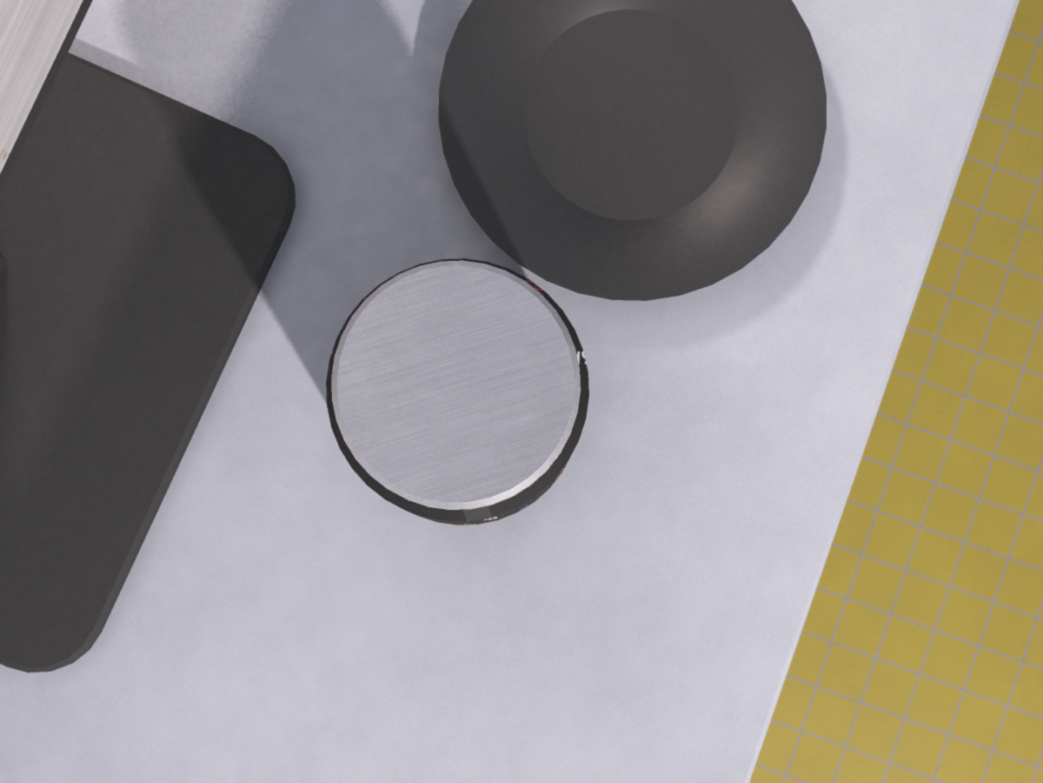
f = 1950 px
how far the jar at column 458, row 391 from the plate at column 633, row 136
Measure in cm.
16.5 cm
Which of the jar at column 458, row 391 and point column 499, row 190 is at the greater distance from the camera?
point column 499, row 190
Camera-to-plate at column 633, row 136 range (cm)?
74.7 cm
